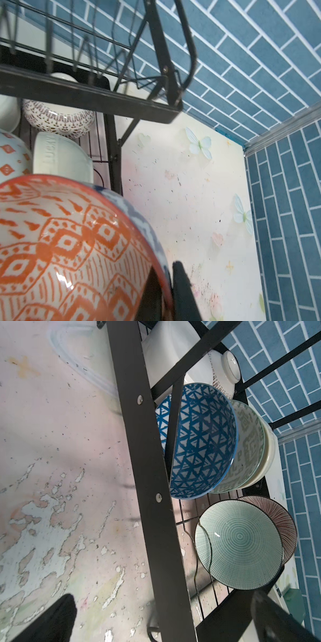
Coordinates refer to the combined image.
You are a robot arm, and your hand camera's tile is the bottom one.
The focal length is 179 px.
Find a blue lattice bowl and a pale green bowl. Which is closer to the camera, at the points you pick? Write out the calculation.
Blue lattice bowl: pixel (201, 440), depth ≈ 21.9 cm
Pale green bowl: pixel (239, 540), depth ≈ 27.0 cm
Compare the depths: 21.9 < 27.0
Closer: blue lattice bowl
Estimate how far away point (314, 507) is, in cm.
68.4
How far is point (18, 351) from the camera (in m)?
0.171
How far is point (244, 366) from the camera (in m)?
0.544
